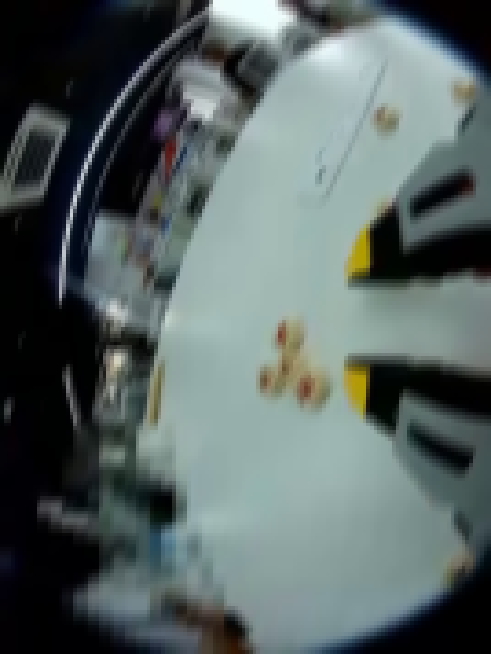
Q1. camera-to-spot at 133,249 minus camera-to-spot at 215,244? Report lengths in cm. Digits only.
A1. 273.5

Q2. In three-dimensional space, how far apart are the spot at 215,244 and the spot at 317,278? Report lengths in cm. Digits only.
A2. 31.5

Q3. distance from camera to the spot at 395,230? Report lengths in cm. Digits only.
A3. 6.3

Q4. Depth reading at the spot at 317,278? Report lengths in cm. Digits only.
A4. 16.7

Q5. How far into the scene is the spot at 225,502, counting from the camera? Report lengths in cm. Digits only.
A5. 21.5

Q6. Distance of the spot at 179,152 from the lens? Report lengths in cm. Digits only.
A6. 363.9

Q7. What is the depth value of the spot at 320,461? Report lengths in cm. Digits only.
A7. 12.6

